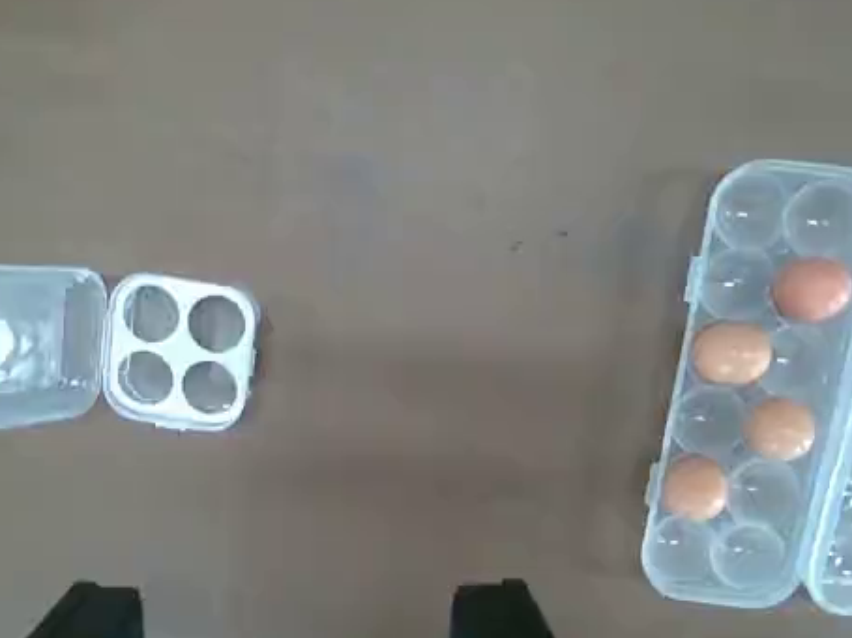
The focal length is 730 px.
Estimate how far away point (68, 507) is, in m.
0.565
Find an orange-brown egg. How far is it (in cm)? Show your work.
Location: (693, 483)
Edges: (693, 455), (693, 519)
Span in the image = 519 - 455 = 64 px
True span ~ 4.3 cm
Distance from the camera = focal length * true span / span in the image = 730 * 4.3 / 64 = 49.0 cm
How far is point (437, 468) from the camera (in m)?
0.542
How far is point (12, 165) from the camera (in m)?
0.521
